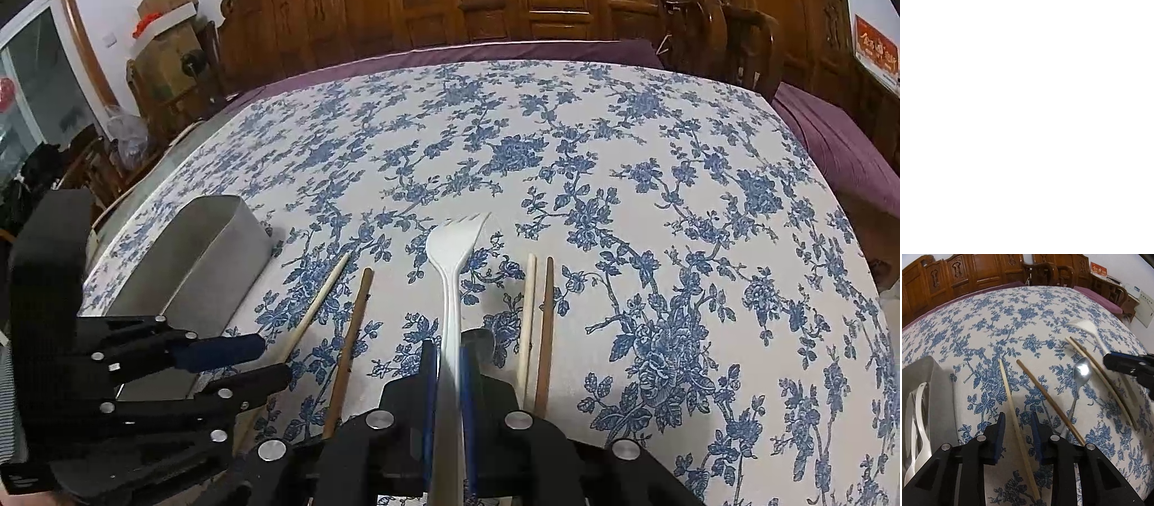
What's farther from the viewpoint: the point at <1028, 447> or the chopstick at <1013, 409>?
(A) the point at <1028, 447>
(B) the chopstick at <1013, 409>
(B) the chopstick at <1013, 409>
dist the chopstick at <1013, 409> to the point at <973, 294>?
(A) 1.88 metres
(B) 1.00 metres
(B) 1.00 metres
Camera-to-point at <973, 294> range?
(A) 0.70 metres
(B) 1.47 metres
(A) 0.70 metres
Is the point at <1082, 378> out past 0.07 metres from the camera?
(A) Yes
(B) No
(A) Yes
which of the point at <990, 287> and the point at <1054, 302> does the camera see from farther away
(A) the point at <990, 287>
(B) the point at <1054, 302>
(A) the point at <990, 287>
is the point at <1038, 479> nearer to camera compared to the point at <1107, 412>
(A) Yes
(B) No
(A) Yes
